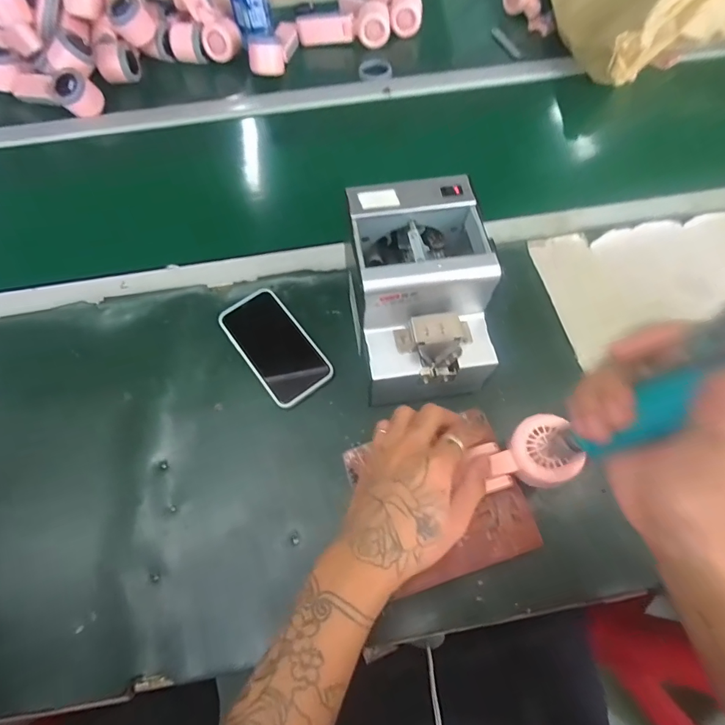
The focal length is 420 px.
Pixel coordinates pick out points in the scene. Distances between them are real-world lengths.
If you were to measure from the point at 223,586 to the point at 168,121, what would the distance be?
0.699m

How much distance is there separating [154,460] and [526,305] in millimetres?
467

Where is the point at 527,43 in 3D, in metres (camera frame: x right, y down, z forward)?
(0.314, -0.611, 0.788)

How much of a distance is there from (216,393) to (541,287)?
1.359 feet

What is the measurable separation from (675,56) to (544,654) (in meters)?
0.921

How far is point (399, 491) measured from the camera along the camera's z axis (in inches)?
12.69

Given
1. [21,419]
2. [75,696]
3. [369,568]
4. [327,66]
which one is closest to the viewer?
[369,568]

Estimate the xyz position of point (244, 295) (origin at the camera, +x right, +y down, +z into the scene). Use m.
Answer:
(-0.147, -0.083, 0.514)

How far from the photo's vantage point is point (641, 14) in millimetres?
634

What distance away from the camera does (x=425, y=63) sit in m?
1.066

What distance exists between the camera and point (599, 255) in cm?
55.5

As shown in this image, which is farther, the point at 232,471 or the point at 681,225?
the point at 681,225

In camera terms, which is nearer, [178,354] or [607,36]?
[178,354]

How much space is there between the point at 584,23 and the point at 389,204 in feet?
2.072

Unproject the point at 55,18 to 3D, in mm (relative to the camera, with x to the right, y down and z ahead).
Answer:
(-517, -579, 670)

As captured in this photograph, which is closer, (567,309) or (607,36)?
(567,309)

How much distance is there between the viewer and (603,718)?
49.0 cm

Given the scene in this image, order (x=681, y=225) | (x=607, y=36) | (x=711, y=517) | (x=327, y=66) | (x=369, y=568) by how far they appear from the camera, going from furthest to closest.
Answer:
(x=327, y=66), (x=607, y=36), (x=681, y=225), (x=369, y=568), (x=711, y=517)

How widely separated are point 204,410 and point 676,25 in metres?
0.915

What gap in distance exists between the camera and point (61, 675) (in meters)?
0.373

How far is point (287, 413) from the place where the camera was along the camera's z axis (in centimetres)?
45.7

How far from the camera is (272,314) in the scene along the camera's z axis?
19.73 inches

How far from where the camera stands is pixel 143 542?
1.336ft
